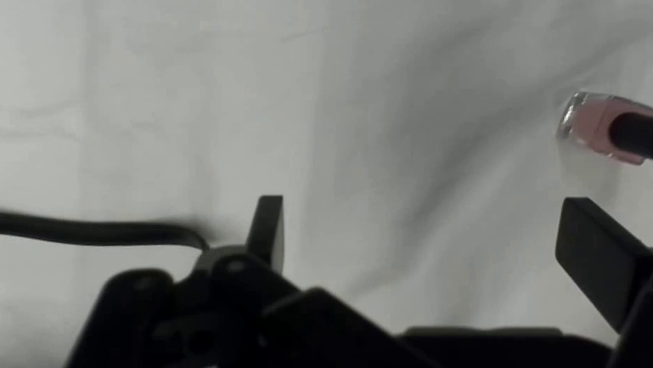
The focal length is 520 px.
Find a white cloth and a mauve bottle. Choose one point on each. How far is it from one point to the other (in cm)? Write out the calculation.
White cloth: pixel (169, 52), depth ≈ 29.3 cm
Mauve bottle: pixel (612, 124), depth ≈ 23.6 cm
Gap in the image plane ≈ 22.4 cm
Depth gap = 29.3 − 23.6 = 5.7 cm
Distance = √(gap in the image plane² + depth gap²) = √(22.4² + 5.7²) = 23.1 cm
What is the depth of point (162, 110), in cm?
29.8
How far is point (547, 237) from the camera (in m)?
0.29
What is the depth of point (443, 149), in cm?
28.7
